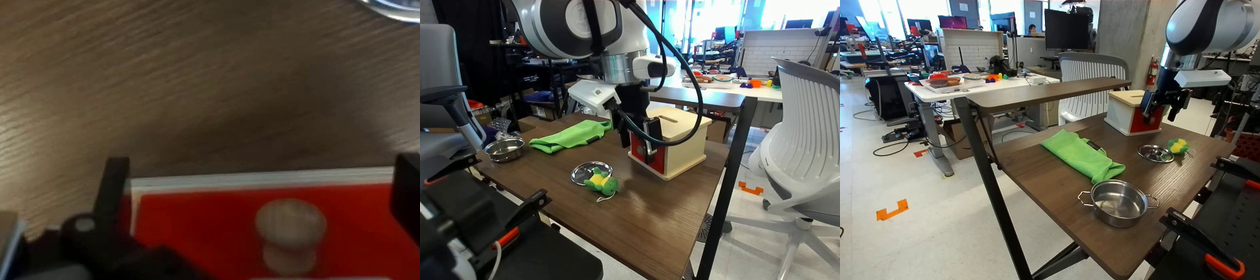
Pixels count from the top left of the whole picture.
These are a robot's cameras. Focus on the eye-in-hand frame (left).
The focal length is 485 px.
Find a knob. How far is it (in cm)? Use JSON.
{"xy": [291, 230], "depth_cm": 16.7}
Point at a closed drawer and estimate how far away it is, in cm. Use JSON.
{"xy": [215, 227], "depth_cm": 18.9}
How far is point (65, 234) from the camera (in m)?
0.11
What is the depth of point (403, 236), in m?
0.18
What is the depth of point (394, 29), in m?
0.19
